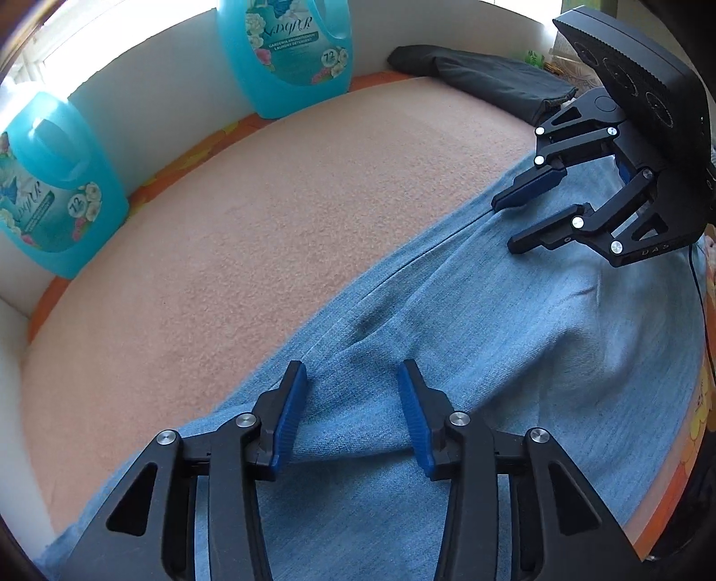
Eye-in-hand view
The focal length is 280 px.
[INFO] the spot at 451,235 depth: 14.7cm
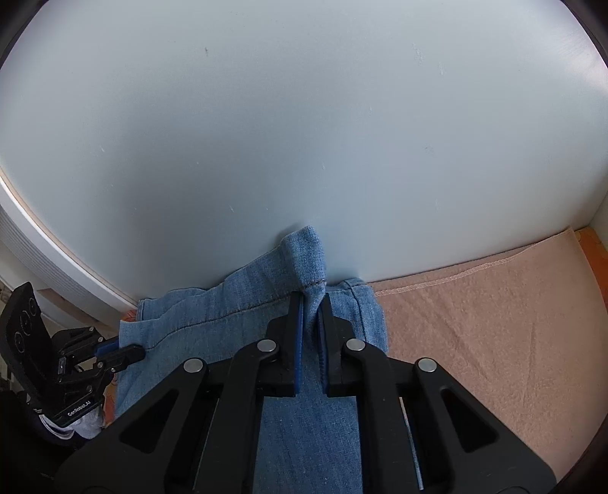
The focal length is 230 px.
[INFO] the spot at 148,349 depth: 14.5cm
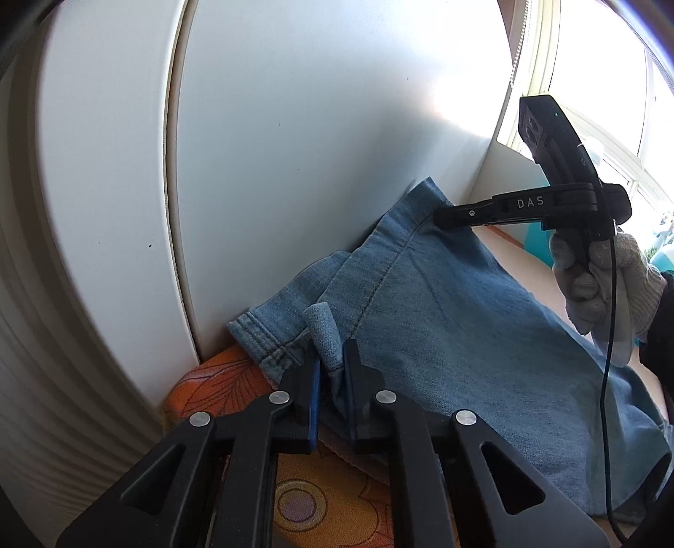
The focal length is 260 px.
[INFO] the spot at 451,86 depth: 16.7cm
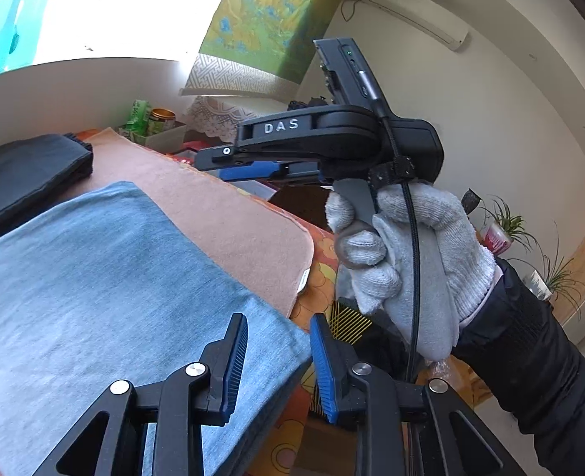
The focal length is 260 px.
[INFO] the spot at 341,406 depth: 6.2cm
